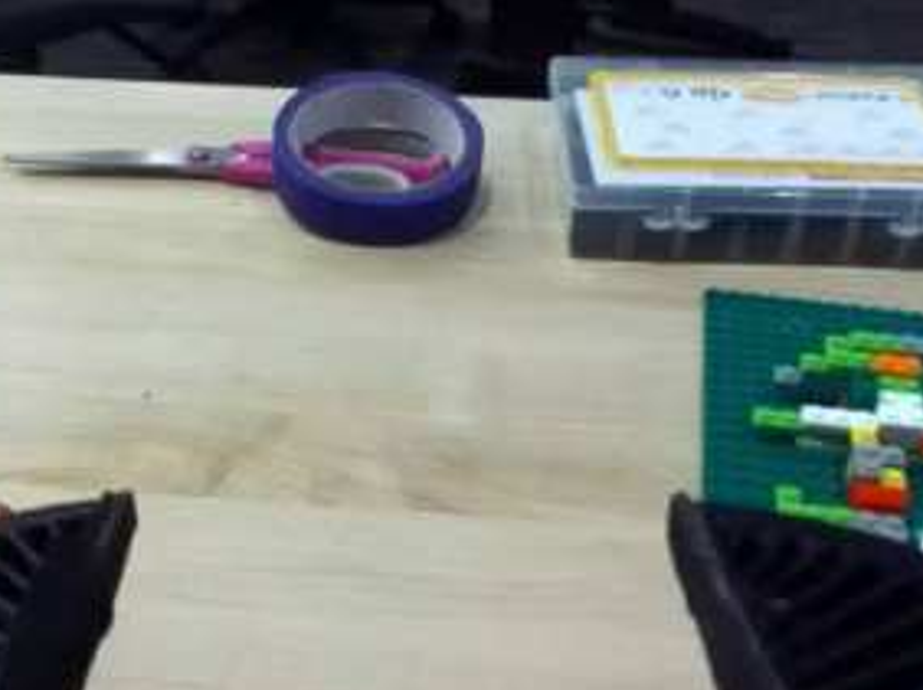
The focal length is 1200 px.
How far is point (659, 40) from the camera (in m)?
2.220
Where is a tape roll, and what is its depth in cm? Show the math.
Location: (358, 204)
Edges: (273, 158), (482, 158)
Size in pixels = 482 - 273 = 209 px
True size ≈ 9.4 cm
Distance from the camera = focal length * true size / size in pixels = 1200 * 9.4 / 209 = 54.0 cm
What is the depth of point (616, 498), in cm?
41.0
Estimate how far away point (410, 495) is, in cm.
41.0
